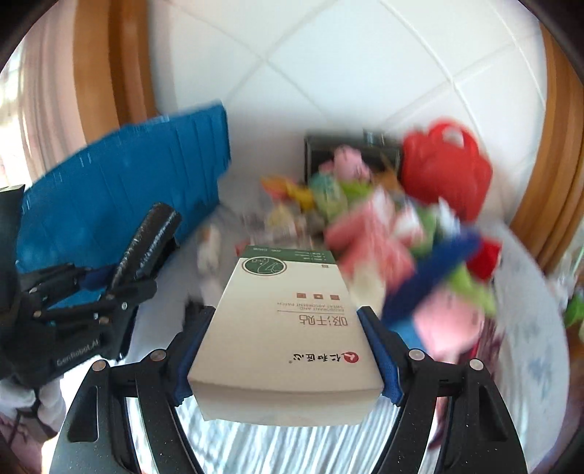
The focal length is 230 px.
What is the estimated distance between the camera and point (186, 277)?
0.46m

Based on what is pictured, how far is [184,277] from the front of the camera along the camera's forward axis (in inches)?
17.97

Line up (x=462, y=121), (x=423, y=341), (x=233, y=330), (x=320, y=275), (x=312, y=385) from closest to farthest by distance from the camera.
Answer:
(x=312, y=385) → (x=233, y=330) → (x=320, y=275) → (x=423, y=341) → (x=462, y=121)

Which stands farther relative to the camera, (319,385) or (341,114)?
(341,114)

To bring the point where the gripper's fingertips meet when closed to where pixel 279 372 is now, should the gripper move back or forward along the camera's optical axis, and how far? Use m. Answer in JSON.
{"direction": "back", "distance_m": 0.051}

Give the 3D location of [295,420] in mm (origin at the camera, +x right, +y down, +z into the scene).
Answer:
(3, 73, 74)

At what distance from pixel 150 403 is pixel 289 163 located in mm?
790

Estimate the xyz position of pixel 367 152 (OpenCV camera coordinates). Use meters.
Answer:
(0.219, -0.266, 0.564)

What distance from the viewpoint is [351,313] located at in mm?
116

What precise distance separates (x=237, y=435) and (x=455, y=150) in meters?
0.83

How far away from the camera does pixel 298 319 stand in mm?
111

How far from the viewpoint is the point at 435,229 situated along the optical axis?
13.66 inches

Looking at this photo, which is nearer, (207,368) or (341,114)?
(207,368)

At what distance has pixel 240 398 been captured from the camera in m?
0.07

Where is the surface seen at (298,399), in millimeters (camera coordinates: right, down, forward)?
(4, 57, 70)

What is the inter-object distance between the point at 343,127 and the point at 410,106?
0.24 metres

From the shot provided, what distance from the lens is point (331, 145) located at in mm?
575

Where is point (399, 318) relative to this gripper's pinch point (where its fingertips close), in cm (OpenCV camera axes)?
(13.6, 5.1, 11.5)

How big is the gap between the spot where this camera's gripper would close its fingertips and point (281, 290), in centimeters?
1.3

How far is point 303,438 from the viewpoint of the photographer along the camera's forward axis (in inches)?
8.46

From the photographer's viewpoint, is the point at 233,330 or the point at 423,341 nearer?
the point at 233,330

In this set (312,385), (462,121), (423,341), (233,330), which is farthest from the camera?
(462,121)

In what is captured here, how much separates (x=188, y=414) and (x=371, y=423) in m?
0.27

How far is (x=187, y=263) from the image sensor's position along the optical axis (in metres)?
0.49

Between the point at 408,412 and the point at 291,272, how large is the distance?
0.400 ft

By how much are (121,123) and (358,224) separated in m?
0.87

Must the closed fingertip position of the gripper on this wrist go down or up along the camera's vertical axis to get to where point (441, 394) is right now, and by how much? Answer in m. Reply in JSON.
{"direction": "down", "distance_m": 0.019}
